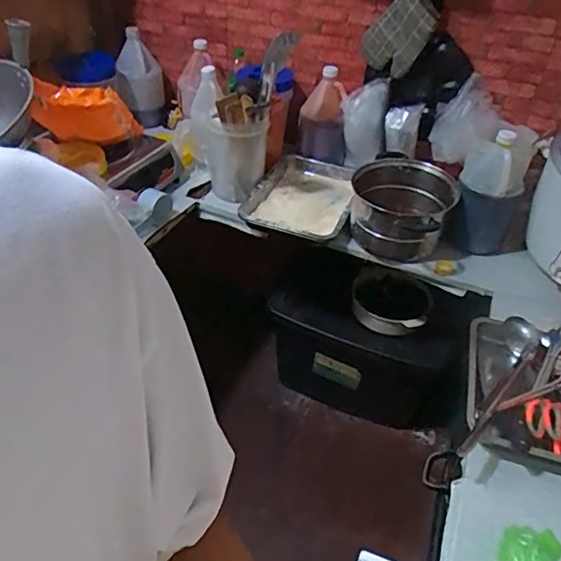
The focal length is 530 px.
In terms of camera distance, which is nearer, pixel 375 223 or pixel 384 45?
pixel 375 223

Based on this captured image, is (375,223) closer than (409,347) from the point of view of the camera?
Yes

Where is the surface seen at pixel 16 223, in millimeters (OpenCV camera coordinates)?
(-114, -25, 229)

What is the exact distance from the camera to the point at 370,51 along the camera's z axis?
1.443m

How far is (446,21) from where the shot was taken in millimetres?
1402

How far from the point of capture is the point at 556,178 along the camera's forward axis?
109.1cm

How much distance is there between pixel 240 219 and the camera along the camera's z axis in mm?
1376

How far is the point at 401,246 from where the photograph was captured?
1248 mm

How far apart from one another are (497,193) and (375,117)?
0.414 meters

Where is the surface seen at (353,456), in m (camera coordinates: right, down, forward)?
(0.223, 0.535, 1.615)

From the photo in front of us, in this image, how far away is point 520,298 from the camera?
1143mm

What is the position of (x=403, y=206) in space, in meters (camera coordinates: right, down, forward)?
(0.294, -0.176, 1.264)

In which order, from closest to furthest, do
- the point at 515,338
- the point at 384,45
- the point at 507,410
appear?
the point at 507,410 → the point at 515,338 → the point at 384,45

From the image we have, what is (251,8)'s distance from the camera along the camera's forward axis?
1467mm

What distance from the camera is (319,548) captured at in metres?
1.428

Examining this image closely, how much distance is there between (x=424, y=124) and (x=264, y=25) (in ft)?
1.712

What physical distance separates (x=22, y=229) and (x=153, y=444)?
0.508ft

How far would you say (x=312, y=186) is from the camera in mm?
1527

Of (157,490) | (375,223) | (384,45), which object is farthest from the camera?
(384,45)

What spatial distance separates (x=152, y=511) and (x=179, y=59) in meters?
1.587

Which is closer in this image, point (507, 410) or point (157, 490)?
point (157, 490)

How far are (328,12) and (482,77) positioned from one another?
0.449 meters

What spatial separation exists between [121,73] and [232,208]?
0.558m
